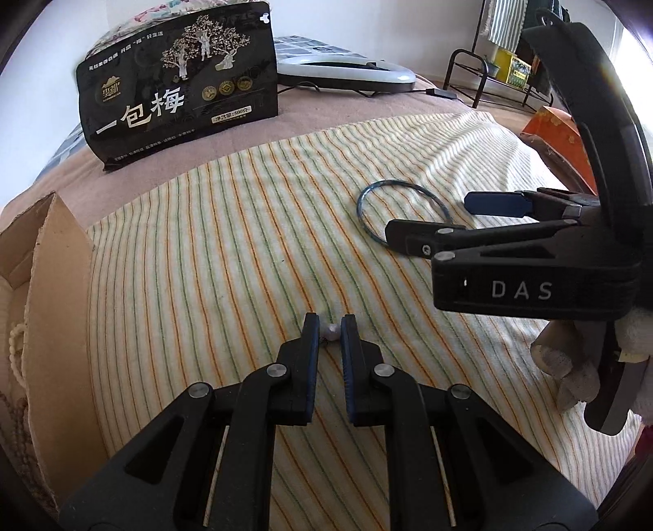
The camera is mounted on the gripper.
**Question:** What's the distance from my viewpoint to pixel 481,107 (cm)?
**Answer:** Maybe 130.5 cm.

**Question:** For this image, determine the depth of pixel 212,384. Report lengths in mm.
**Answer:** 101 mm or so.

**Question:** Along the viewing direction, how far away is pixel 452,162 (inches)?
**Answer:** I'd estimate 8.3 in.

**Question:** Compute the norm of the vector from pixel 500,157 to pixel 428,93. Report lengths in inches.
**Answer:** approx 8.3 in

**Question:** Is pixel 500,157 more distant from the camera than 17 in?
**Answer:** no

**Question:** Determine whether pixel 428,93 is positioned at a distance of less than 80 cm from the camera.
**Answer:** yes

